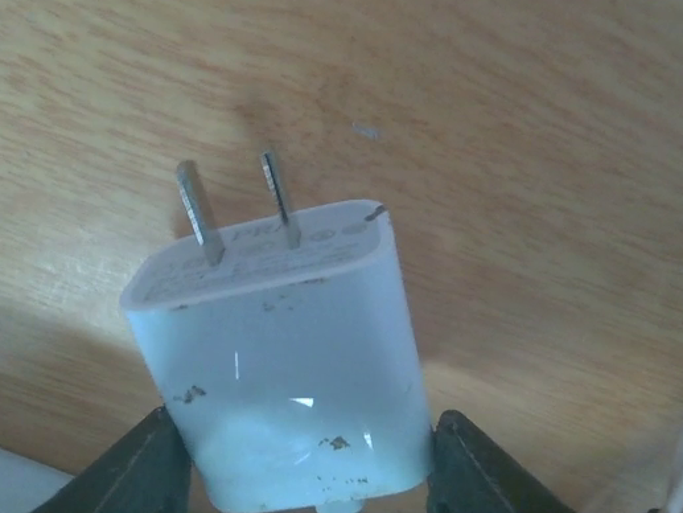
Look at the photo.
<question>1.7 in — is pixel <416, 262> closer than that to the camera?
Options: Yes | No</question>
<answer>No</answer>
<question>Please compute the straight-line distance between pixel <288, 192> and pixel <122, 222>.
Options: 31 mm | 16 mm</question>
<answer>31 mm</answer>
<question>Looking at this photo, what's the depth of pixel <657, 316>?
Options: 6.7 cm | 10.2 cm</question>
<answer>10.2 cm</answer>
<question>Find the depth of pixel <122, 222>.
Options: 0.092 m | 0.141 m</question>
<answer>0.092 m</answer>
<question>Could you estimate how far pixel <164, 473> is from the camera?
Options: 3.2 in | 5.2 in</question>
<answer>3.2 in</answer>
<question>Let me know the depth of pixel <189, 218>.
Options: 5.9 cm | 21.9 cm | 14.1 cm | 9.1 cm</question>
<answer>9.1 cm</answer>
